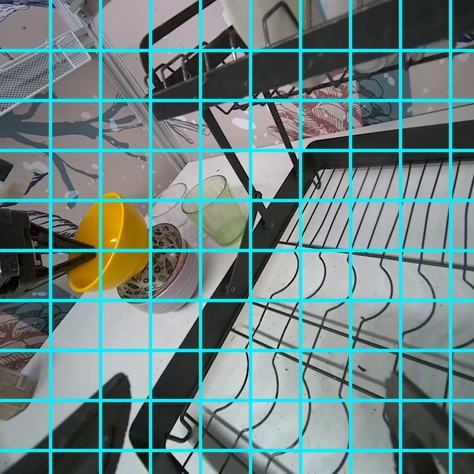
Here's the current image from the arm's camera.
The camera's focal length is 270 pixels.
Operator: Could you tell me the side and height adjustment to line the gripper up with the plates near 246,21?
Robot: 0.2 in to the left and 4.6 in up
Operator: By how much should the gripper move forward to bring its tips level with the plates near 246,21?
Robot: 4.0 in
